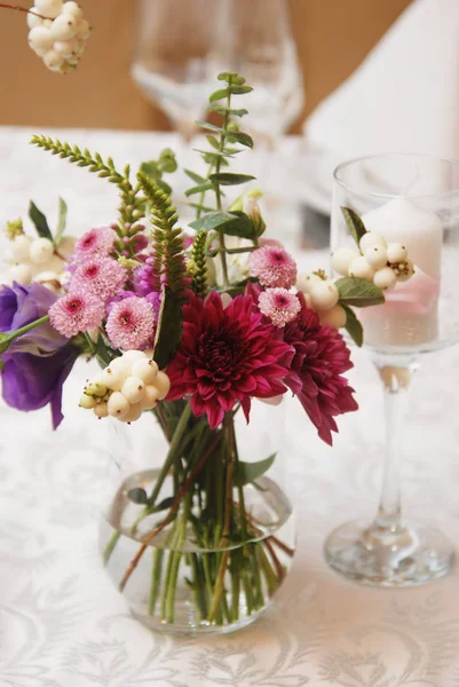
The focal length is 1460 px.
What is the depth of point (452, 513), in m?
0.954
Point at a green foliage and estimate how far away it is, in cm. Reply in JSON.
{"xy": [222, 142], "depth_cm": 76.1}
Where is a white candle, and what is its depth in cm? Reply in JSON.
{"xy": [413, 292], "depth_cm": 83.1}
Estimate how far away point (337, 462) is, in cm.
101.4
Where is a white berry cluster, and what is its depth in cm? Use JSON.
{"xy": [126, 387], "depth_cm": 68.5}
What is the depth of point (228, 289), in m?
0.772
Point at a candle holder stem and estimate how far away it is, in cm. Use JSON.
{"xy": [389, 529], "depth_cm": 91.4}
